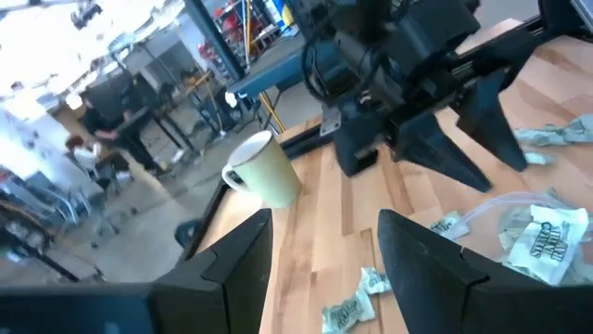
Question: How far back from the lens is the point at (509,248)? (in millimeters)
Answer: 241

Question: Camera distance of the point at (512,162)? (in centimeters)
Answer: 22.3

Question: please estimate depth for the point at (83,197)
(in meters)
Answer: 3.831

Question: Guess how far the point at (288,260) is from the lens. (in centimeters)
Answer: 42.5

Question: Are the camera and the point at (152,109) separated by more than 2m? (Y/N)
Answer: Y

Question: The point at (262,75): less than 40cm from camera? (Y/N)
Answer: N

